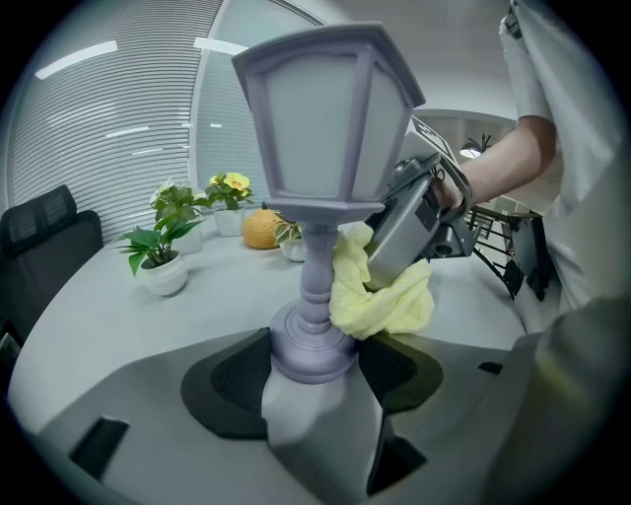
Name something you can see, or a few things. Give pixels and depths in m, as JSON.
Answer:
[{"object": "lamp", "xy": [321, 127], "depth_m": 0.035}]

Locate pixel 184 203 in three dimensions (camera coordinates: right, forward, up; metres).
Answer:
(-0.234, 0.206, 0.089)

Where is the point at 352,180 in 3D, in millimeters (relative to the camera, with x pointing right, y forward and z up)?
(11, 42, 22)

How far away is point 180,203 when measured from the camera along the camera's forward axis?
0.653ft

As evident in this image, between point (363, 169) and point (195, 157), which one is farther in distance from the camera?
point (195, 157)

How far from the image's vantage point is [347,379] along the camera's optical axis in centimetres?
8.4

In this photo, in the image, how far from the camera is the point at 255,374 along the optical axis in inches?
2.69

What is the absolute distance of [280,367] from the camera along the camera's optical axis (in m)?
0.087

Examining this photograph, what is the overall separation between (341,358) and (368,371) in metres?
0.019

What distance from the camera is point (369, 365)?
0.243ft

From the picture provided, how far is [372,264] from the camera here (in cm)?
8.6

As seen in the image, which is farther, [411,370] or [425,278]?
[425,278]

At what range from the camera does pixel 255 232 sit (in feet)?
0.869

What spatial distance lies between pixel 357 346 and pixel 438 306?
135mm

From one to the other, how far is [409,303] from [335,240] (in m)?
0.058

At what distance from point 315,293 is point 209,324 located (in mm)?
119

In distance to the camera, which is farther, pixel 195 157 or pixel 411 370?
pixel 195 157

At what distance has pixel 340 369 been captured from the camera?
83mm
